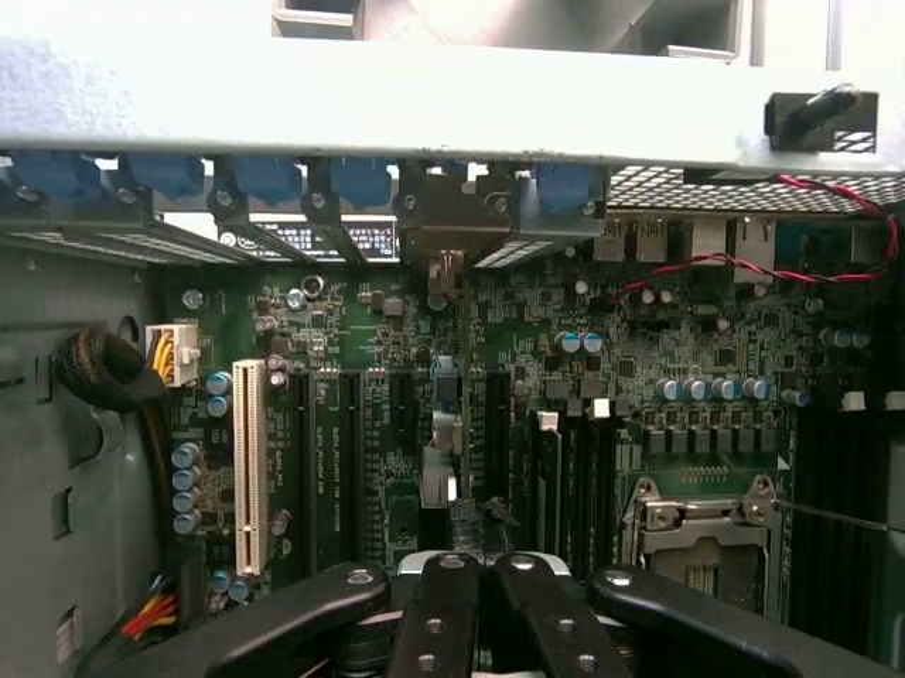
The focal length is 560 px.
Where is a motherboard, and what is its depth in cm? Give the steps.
Location: (620, 424)
Edges: (171, 415), (795, 421)
Apparent span = sqrt((795 - 171)**2 + (421 - 415)**2) = 624 px
Real span ~ 27.3 cm
Depth = focal length * real span / apparent span = 560 * 27.3 / 624 = 24.5 cm
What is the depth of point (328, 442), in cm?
23.5
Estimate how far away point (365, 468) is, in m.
0.237
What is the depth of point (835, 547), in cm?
25.5
